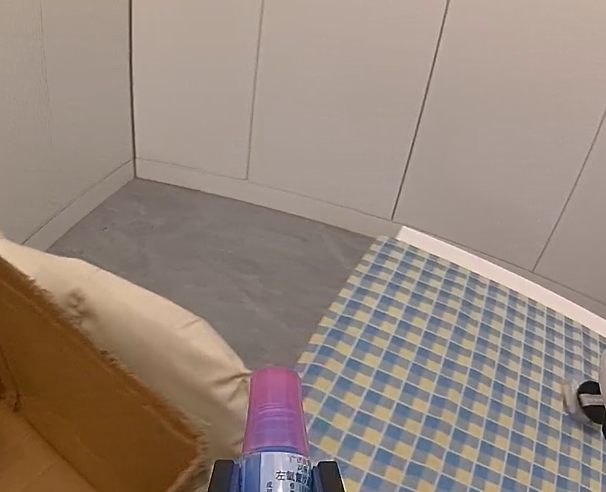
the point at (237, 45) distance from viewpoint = 124.9 cm
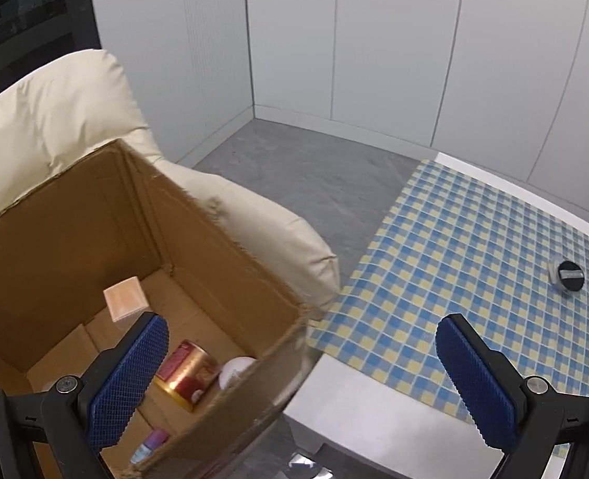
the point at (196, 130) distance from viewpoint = 124.3 cm
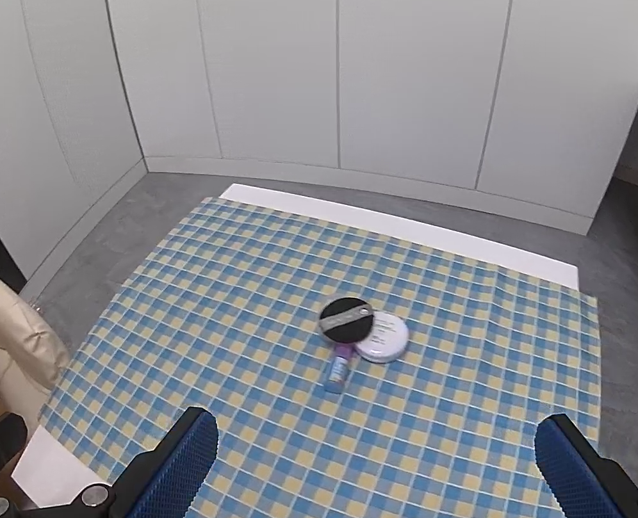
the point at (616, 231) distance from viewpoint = 118.2 cm
